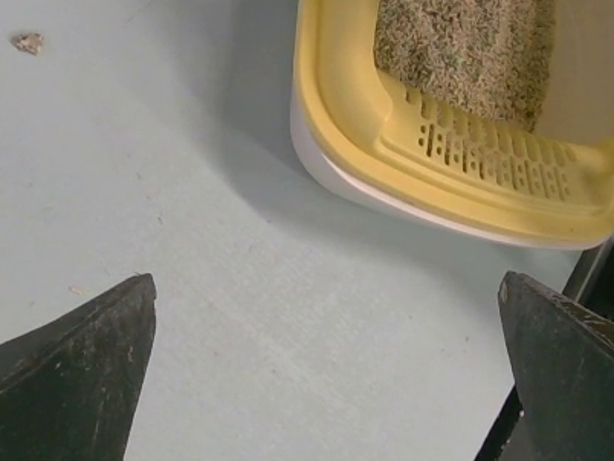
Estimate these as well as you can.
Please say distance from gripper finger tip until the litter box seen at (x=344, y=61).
approximately 22.0 centimetres
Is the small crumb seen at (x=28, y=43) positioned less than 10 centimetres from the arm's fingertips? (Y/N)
N
